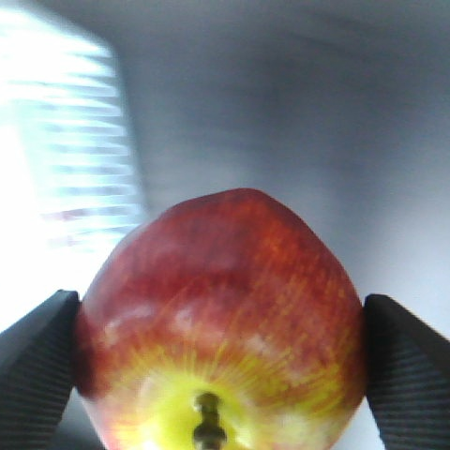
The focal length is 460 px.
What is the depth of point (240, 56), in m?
0.294
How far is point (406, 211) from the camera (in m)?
0.293
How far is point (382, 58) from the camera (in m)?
0.278
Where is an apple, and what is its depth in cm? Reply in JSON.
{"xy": [219, 325], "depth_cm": 8.4}
